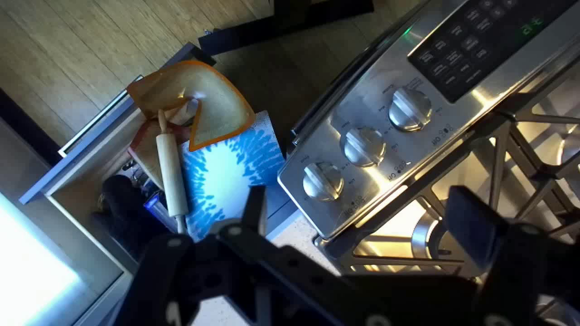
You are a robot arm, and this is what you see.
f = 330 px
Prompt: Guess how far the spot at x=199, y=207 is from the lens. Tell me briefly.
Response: Roughly 105.6 cm from the viewpoint.

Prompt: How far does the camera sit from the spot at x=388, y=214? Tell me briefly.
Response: 42.3 cm.

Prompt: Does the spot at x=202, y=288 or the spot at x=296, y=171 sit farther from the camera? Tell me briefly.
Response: The spot at x=296, y=171 is more distant.

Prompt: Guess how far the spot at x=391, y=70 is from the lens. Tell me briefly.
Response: 42.6 cm or so.

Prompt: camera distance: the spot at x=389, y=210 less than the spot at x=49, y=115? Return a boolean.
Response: True

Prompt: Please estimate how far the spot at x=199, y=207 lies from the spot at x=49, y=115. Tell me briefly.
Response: They're about 78.2 cm apart.

